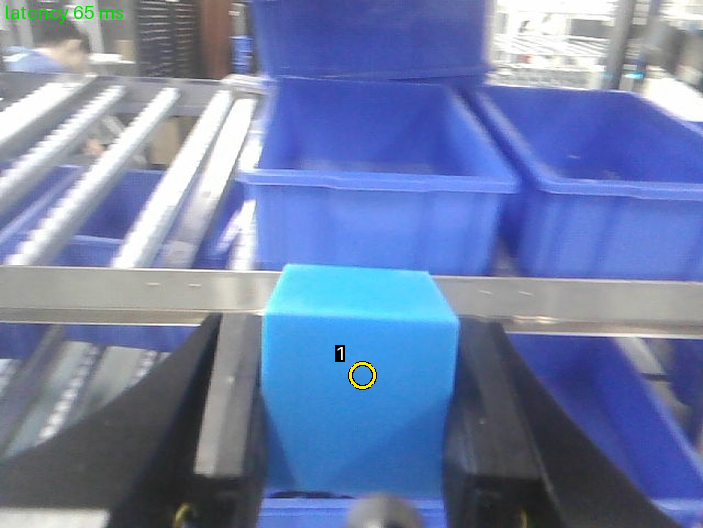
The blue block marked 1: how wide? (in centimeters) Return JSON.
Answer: {"estimate_cm": 3.6}
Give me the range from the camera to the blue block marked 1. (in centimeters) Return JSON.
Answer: {"estimate_cm": 10.1}
